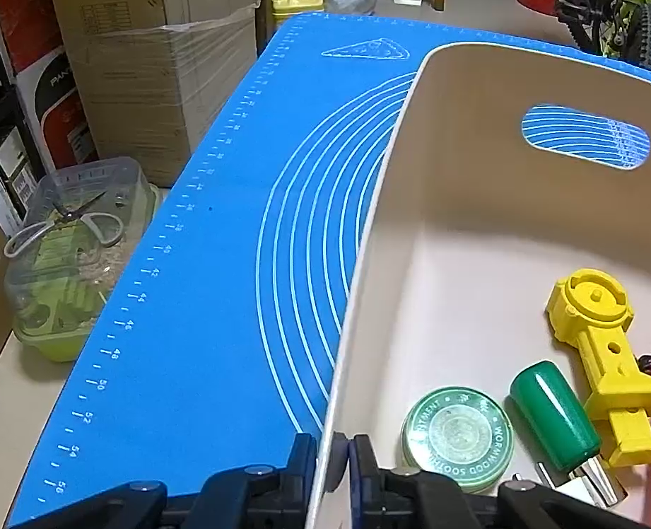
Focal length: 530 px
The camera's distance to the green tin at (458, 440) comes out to 8.1 inches.
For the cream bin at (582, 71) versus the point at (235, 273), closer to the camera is the cream bin at (582, 71).
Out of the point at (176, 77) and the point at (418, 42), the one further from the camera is the point at (176, 77).
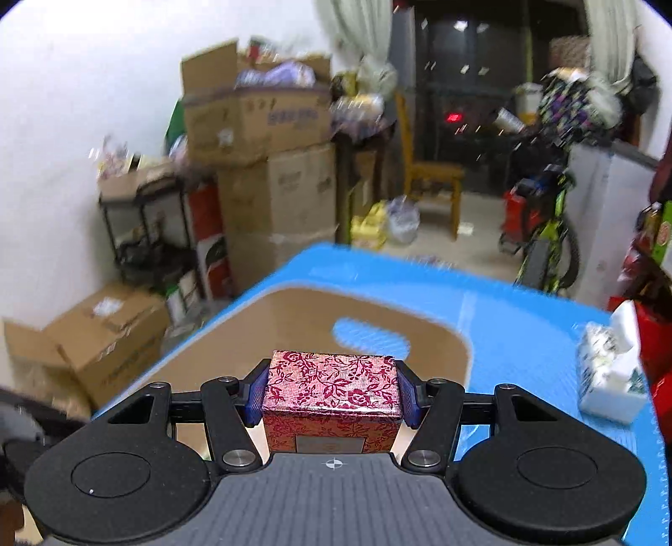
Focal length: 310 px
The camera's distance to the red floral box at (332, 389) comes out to 4.1 inches.
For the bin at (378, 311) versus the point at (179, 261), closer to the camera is the bin at (378, 311).
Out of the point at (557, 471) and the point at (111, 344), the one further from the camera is the point at (111, 344).
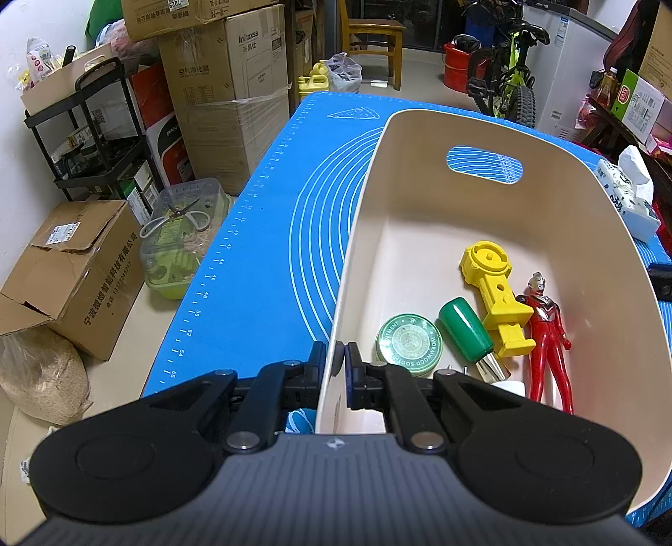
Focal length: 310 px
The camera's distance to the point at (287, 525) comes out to 1.5 inches.
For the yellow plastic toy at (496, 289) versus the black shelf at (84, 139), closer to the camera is the yellow plastic toy.
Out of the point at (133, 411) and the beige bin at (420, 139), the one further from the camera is the beige bin at (420, 139).
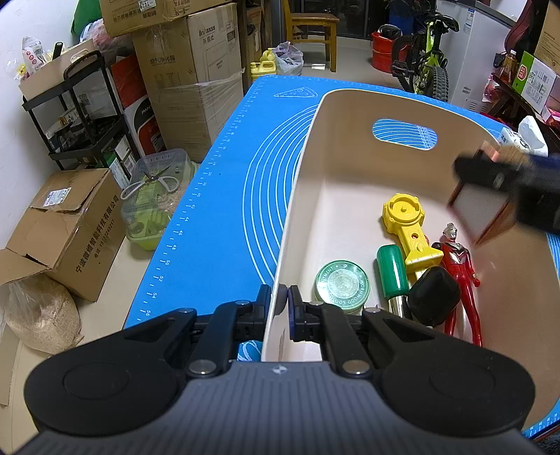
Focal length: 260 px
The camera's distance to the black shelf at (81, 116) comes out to 22.2 inches.
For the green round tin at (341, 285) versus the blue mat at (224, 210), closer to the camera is the green round tin.
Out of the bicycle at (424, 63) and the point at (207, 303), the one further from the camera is the bicycle at (424, 63).
